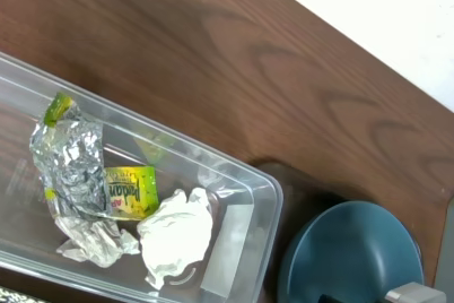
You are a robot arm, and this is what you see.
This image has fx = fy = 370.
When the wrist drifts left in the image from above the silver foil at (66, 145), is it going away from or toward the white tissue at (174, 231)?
away from
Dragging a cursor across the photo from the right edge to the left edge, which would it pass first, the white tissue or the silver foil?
the white tissue
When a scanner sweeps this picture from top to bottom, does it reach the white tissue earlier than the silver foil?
no
